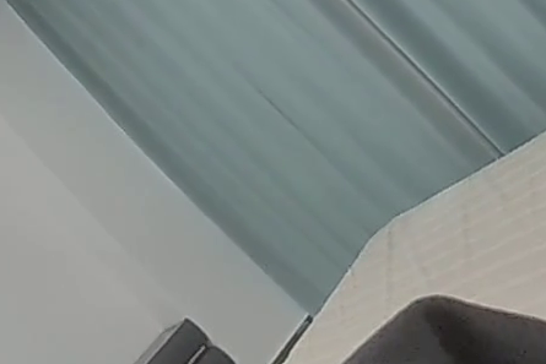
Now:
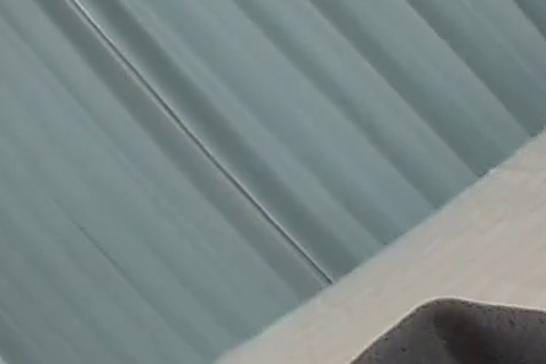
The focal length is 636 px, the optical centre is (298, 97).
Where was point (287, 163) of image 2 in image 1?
[455, 37]
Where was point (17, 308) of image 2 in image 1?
[210, 164]
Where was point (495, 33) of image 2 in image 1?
out of view
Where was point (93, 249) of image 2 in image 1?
[276, 113]
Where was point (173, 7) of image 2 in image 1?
out of view
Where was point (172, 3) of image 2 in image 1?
out of view
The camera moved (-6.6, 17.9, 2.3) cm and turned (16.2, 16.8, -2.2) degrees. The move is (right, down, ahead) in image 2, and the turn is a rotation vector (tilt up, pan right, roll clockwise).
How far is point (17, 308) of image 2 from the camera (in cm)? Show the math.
In image 1: (210, 164)
Lens distortion: too large to triangulate
Depth by eye: about 256.5 cm
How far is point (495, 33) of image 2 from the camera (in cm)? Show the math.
In image 1: out of view, so can't triangulate
Depth by eye: about 167.4 cm
